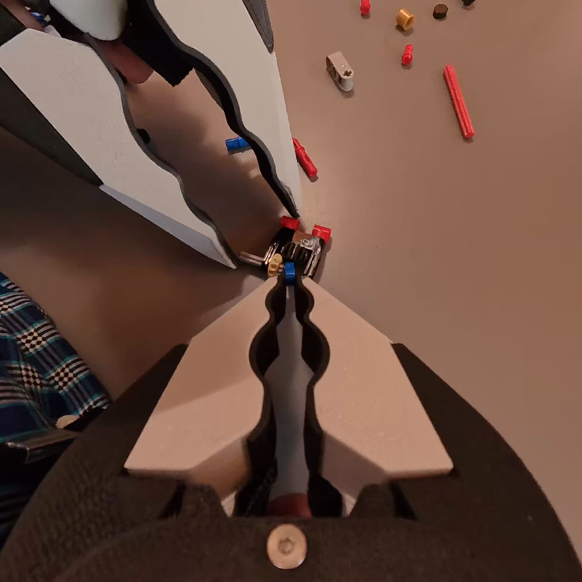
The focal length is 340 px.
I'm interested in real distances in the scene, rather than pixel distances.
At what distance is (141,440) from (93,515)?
0.048 ft

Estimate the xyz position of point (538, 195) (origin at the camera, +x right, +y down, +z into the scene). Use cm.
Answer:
(12.2, -4.6, 17.0)

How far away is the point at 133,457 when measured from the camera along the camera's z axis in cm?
6.3

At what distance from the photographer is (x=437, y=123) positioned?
0.189 metres

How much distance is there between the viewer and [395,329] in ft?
0.501

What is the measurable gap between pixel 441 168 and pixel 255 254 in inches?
4.14

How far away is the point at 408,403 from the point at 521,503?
0.026 m

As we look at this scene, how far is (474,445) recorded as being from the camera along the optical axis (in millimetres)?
66

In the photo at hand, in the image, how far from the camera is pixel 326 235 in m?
0.165

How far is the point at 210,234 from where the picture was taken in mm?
144

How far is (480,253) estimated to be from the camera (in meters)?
0.162

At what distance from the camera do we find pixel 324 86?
203mm

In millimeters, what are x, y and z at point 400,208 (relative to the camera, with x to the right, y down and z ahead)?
(55, -41, 173)

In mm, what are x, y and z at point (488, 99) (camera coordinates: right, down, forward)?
(107, -103, 191)

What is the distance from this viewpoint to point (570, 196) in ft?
0.552

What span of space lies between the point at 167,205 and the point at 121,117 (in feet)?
0.100
